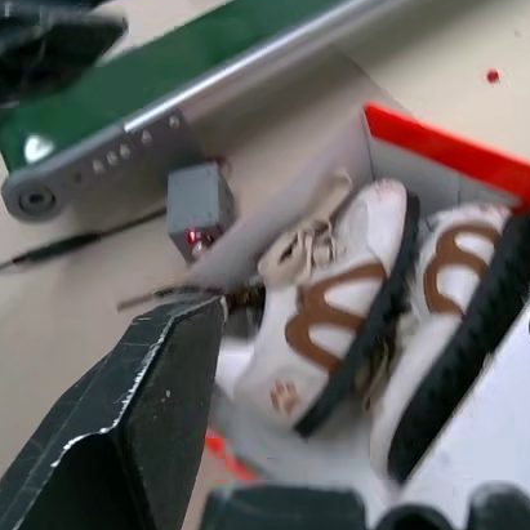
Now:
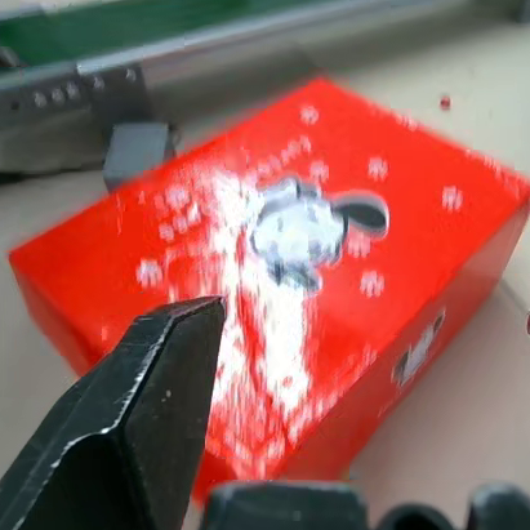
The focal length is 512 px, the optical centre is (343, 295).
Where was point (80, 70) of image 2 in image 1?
[128, 127]
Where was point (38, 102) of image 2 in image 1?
[96, 169]
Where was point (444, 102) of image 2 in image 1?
[491, 75]
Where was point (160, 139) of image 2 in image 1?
[212, 179]
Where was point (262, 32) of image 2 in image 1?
[291, 48]
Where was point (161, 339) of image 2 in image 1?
on the gripper
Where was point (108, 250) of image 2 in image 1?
hidden
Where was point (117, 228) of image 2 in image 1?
hidden
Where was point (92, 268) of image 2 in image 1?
hidden
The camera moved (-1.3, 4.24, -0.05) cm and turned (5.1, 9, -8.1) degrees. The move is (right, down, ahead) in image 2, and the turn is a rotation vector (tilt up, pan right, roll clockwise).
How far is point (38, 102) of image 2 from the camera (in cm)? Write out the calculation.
In image 1: (96, 169)
Lens distortion: too large to triangulate
Depth by eye ≈ 33.5 cm
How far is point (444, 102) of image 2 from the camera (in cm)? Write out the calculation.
In image 1: (491, 75)
Lens distortion: small
With the camera's turn undone = (491, 75) rotated by (-5.1, -9, 8.1) degrees = (428, 149)
Parallax in y = 149 − 102 = 47 px
Pixels from centre = 149 − 295 = -146 px
Depth = (focal length × move down − pixels from centre × move ahead) ÷ parallax = (512 × 4.24 − (-146) × (-0.05)) ÷ 47 = (2170.88 − 7.3) ÷ 47 = 2163.58 ÷ 47 = 46.0 cm
